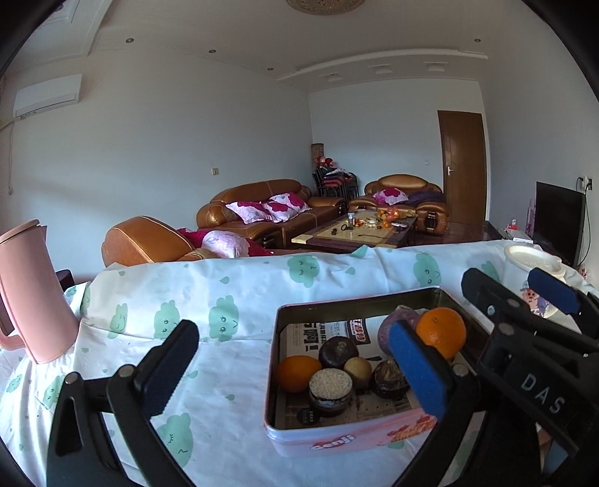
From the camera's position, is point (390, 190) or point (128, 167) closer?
point (128, 167)

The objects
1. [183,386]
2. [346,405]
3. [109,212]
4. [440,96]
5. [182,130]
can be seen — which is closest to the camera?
[346,405]

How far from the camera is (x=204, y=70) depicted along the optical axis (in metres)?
2.177

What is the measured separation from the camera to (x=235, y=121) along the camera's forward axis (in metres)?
2.813

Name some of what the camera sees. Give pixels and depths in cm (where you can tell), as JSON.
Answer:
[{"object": "pink jug", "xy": [33, 295]}, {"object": "purple fruit", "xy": [385, 332]}, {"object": "pink tin", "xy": [359, 438], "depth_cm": 11.0}]

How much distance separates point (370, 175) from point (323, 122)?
1.510 metres

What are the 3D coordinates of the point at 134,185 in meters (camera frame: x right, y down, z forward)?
(-1.631, -0.729, 1.871)

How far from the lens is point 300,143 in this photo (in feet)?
13.442

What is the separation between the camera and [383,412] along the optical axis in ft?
0.480

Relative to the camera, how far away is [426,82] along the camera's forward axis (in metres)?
2.759

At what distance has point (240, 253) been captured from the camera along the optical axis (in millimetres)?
1363

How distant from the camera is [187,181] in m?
2.401

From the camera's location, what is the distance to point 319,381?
0.527 feet

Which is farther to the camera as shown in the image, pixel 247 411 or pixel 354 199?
pixel 354 199

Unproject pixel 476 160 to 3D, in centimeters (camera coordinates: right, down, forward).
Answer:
(331.5, -173.6, 286.6)

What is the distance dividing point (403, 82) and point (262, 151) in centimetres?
305.4

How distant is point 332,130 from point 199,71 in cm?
289.1

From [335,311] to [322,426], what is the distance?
5.15 inches
